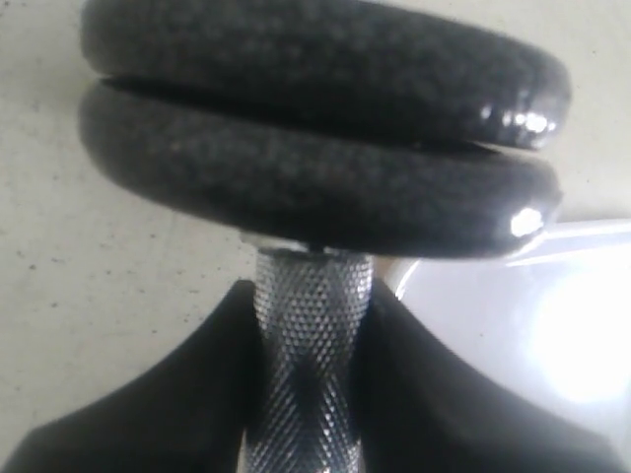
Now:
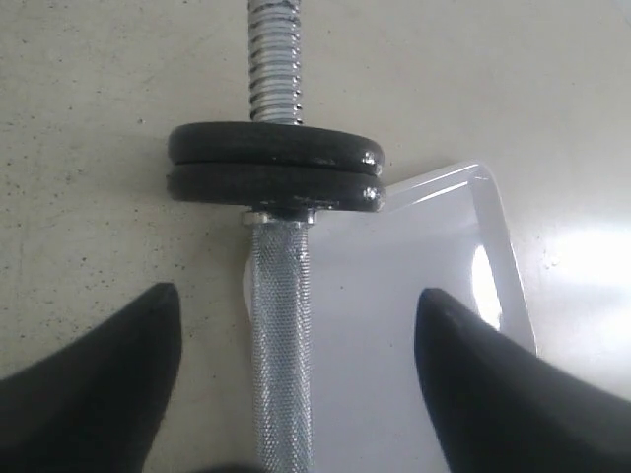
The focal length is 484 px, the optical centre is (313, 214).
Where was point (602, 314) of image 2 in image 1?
out of view
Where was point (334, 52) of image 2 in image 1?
out of view
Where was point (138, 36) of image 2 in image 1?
out of view
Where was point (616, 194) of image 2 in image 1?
out of view
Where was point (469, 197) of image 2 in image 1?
out of view
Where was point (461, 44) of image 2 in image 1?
out of view
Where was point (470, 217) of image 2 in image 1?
out of view
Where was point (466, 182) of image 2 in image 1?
out of view
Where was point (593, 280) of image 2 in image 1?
out of view
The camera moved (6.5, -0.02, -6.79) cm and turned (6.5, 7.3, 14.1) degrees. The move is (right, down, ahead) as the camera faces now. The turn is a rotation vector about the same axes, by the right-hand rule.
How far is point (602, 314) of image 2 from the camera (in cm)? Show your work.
In image 1: out of view, so can't triangulate
Depth by eye: about 45.1 cm
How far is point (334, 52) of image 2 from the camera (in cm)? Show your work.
In image 1: out of view, so can't triangulate
Depth by eye: about 28.5 cm
